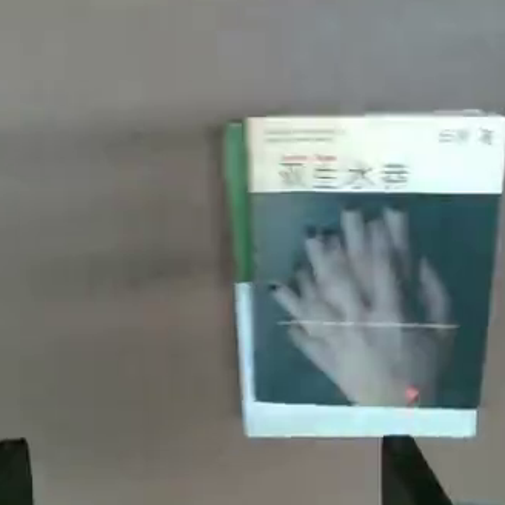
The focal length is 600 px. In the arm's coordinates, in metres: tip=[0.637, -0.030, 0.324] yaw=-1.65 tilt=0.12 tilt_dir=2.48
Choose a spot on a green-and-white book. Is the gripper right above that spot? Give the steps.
Green-and-white book: at (240, 228)
Spot straight below the gripper: (258, 226)
Error right in the picture ≈ -0.014 m
Error up in the picture ≈ -0.005 m
Picture right, in the arm's axes = (cos(yaw), sin(yaw)) = (cos(-1.65), sin(-1.65)) = (-0.079, -0.997)
Picture up, in the arm's axes = (-sin(yaw), cos(yaw)) = (0.997, -0.079)
Move = error right × picture right + error up × picture up = -0.014 × (-0.079, -0.997) + (-0.005) × (0.997, -0.079) = (-0.004, 0.014) m
New position = tip + move = (0.637, -0.030) + (-0.004, 0.014) = (0.633, -0.016) m
Length of the move = √((-0.004)² + 0.014²) = 0.015 m
Lined up (within 0.02 m)? 0.015 < 0.02, so yes
